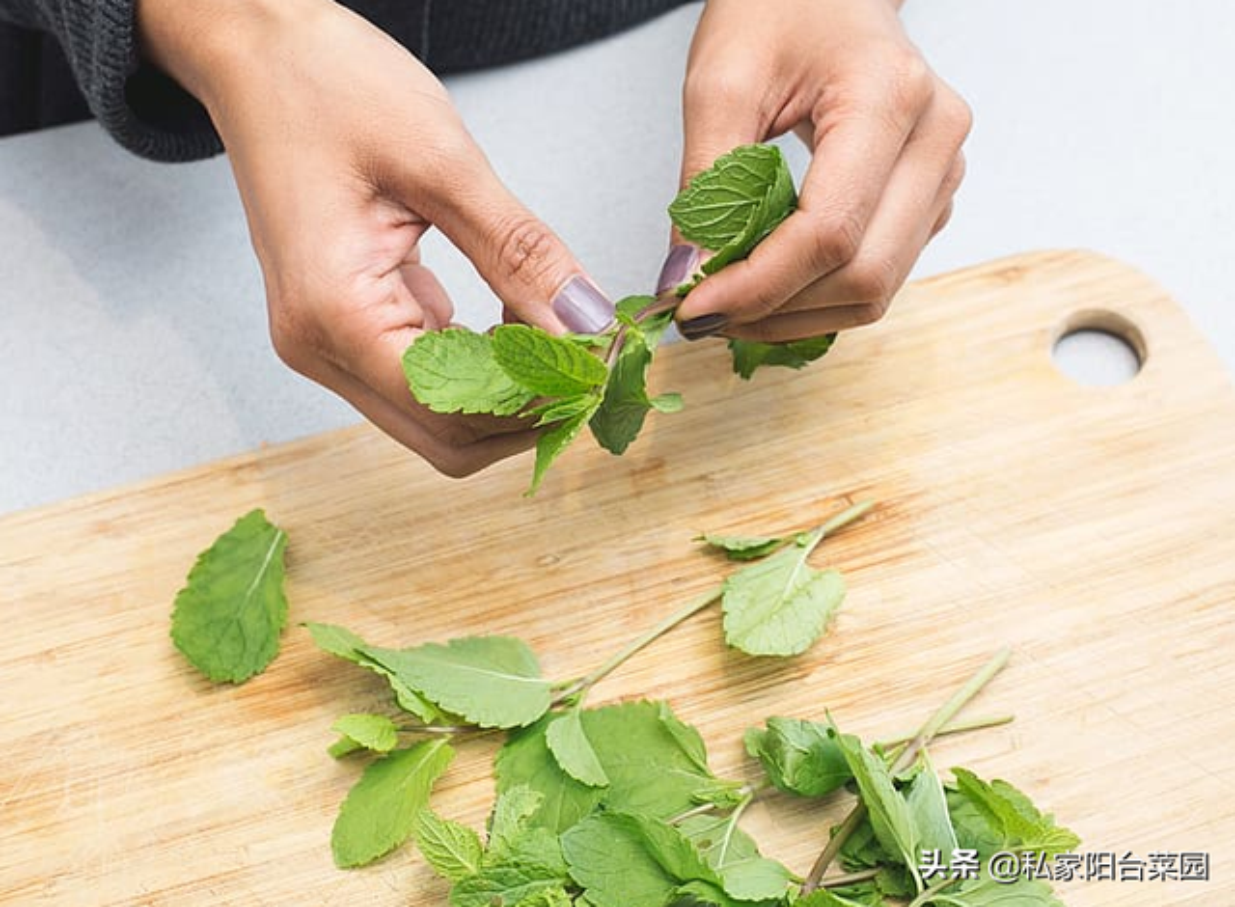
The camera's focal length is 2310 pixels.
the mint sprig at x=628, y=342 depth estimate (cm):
60.1
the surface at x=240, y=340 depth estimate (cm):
72.4
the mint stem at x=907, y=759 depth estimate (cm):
60.5
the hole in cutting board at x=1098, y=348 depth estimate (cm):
69.4
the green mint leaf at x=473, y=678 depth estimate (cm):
61.4
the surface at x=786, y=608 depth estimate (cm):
62.6
